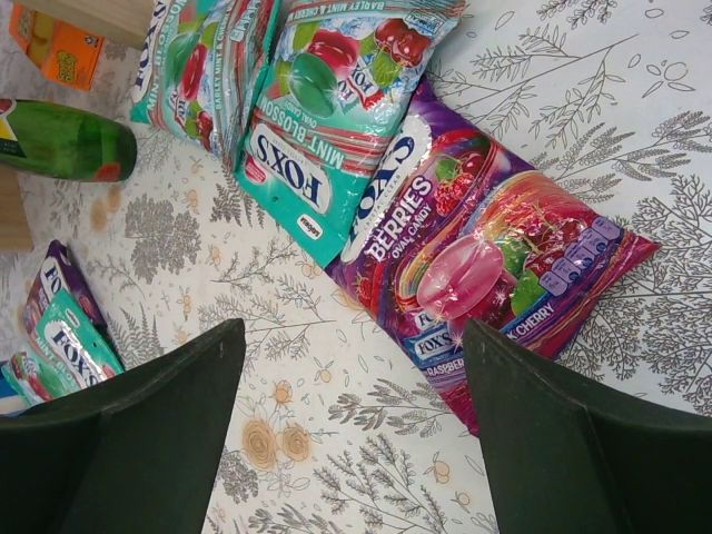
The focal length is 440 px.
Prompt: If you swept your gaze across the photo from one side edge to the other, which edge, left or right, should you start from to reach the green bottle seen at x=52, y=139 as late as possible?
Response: Right

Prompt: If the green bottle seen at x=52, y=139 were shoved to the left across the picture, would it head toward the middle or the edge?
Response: The edge

